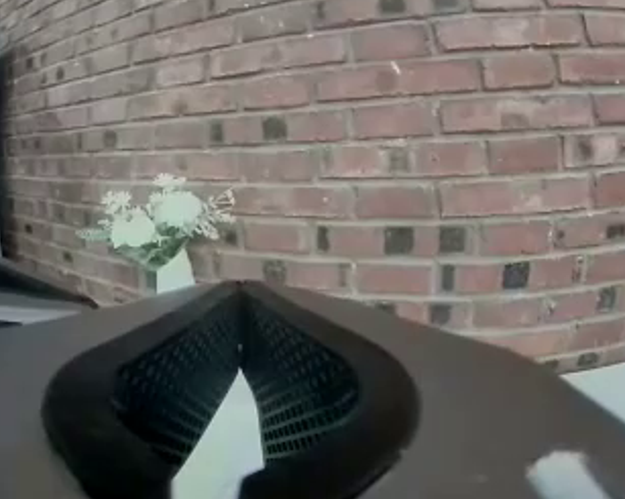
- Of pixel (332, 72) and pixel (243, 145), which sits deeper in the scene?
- Of pixel (332, 72) and pixel (243, 145), the more distant from the viewpoint is pixel (243, 145).
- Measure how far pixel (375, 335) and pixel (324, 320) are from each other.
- The estimated distance from pixel (324, 320) to pixel (375, 335) is 1.4 cm.
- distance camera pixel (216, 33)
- Looking through the camera, pixel (216, 33) is about 41.3 cm away.
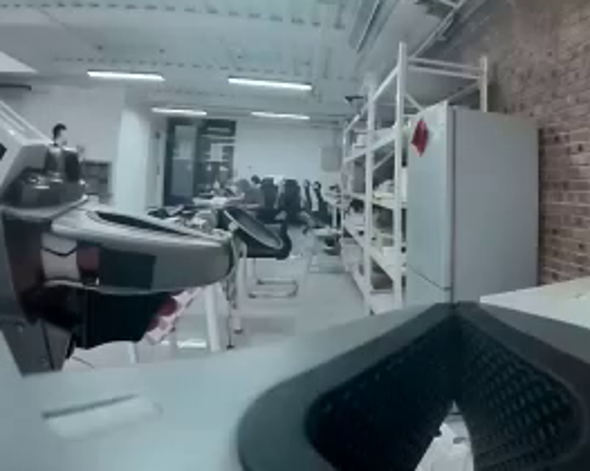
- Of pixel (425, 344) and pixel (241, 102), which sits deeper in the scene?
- Of pixel (425, 344) and pixel (241, 102), the more distant from the viewpoint is pixel (241, 102).
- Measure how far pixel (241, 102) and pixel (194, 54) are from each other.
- The estimated distance from pixel (194, 54) to pixel (241, 102) is 93.9 cm.
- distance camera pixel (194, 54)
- Looking through the camera, pixel (194, 54) is about 468.3 cm away.
